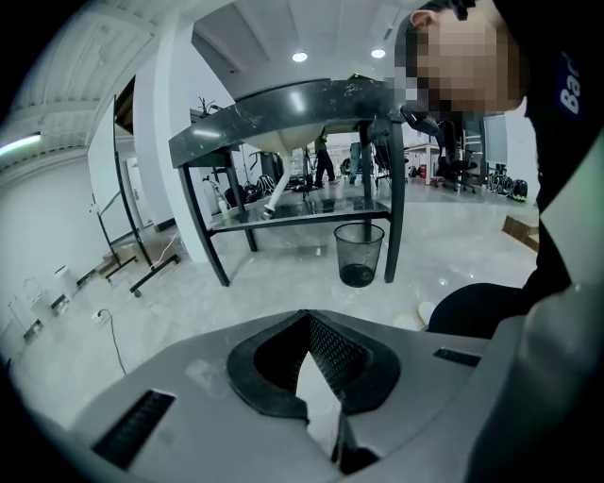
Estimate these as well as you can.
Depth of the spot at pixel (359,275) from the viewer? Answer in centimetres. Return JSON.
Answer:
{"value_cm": 63.8}
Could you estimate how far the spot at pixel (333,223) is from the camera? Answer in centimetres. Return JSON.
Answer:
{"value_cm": 101.8}
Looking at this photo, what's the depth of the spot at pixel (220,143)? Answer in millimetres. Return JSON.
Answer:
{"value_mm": 426}
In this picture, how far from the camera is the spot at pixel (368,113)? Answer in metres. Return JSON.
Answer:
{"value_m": 0.339}
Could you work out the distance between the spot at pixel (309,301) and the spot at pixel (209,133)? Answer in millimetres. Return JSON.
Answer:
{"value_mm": 821}
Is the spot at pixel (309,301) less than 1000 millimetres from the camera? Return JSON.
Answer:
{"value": true}
